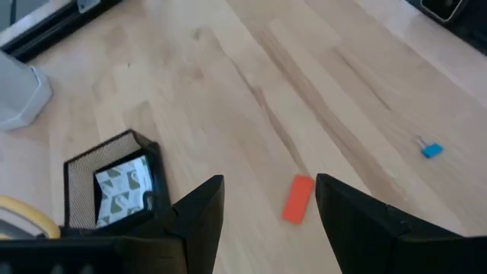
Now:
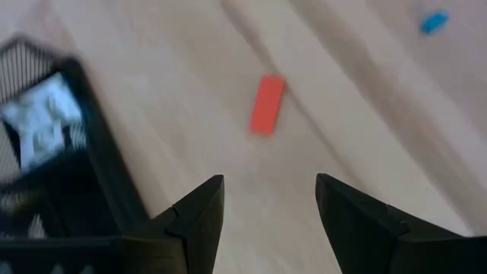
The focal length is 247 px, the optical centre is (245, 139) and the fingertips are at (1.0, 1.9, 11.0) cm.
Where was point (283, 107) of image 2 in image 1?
[311, 202]
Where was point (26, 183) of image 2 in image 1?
[98, 234]
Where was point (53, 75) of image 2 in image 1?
[140, 155]
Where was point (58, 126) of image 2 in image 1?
[133, 193]
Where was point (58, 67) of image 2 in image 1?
[145, 150]
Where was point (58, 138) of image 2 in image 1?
[131, 202]
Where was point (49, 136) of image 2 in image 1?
[124, 201]
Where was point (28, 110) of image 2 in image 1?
[115, 179]
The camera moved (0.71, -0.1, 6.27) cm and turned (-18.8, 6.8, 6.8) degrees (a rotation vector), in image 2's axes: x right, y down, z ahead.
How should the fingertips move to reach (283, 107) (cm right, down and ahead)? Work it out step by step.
Same point in image 1: (311, 202)
Lens distortion: small
Without the rotation = (311, 202) rotated by (18.8, -6.8, -6.8) degrees = (281, 113)
Parallax in y = 113 - 107 = 6 px, too small to triangulate
Depth: about 20.8 cm
Right of the camera = (x - centre x) * depth / focal length = (283 - 245) * 20.8 / 247 = 3.2 cm
Down from the camera = (y - centre y) * depth / focal length = (107 - 139) * 20.8 / 247 = -2.7 cm
From the fingertips = (right, down, depth) - fingertips = (3.2, -2.7, 20.8) - (1.0, 1.9, 11.0) = (2.2, -4.6, 9.8) cm
Would closing now pinch that exact spot? no
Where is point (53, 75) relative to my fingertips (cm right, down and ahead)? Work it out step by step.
Same point in image 1: (140, 155)
Lens distortion: small
Without the rotation = (140, 155) rotated by (18.8, -6.8, -6.8) degrees = (98, 87)
Parallax in x = 98 - 53 = 45 px
Pixels from centre = 98 - 245 = -147 px
Depth = (focal length * move right - pixels from centre * move ahead) / parallax = (247 * 0.71 - (-147) * 6.27) / 45 = (175.37 - (-921.69)) / 45 = 1097.06 / 45 = 24.4 cm
Right of the camera: about -19.2 cm
Down from the camera: about -6.4 cm
From the fingertips = (right, down, depth) - fingertips = (-19.2, -6.4, 24.4) - (1.0, 1.9, 11.0) = (-20.2, -8.3, 13.4) cm
Would closing now pinch that exact spot? no
